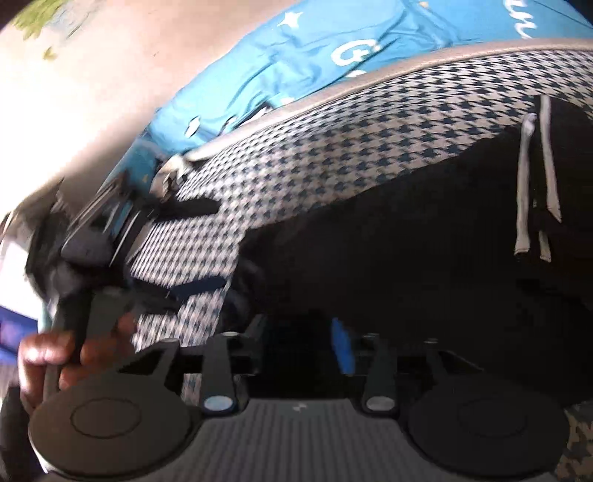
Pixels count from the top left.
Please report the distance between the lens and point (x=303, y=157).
35.5 centimeters

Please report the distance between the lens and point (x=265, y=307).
26.3 centimeters

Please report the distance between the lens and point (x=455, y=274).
16.5 centimeters

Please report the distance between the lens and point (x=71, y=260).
15.9 centimeters

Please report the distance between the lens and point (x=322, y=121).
37.9 centimeters

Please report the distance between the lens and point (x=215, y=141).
56.0 centimeters

